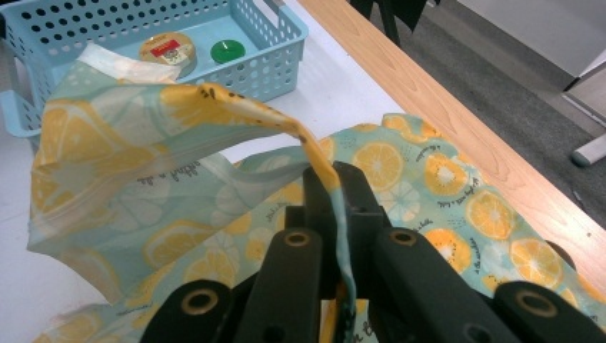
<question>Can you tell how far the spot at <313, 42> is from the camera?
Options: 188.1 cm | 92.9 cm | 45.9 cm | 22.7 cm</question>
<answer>45.9 cm</answer>
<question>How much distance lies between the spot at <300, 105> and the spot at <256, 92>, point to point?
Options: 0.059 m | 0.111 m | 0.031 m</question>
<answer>0.059 m</answer>
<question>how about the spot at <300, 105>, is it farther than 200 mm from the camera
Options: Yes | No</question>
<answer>Yes</answer>
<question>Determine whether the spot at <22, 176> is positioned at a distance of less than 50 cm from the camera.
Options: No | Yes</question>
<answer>Yes</answer>
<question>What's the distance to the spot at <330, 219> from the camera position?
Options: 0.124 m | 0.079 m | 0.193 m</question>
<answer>0.079 m</answer>
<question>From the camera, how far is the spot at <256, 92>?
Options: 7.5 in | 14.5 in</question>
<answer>14.5 in</answer>
